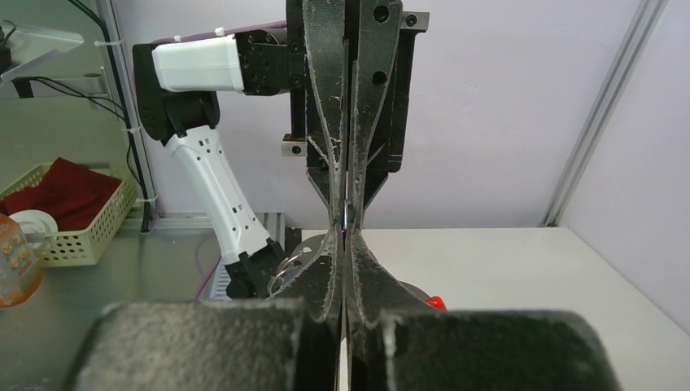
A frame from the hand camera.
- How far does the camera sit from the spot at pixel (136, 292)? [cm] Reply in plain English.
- The distance between the lens and the spot at pixel (136, 292) is 60.5 cm.
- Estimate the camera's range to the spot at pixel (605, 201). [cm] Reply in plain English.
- The camera depth at the spot at pixel (605, 201) is 81.2 cm.
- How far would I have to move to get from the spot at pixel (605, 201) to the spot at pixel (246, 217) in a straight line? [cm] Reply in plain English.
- The spot at pixel (605, 201) and the spot at pixel (246, 217) are 81.0 cm apart.
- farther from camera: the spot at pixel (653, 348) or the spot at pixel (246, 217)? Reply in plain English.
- Of the spot at pixel (653, 348) and the spot at pixel (246, 217), the more remote from the camera is the spot at pixel (653, 348).
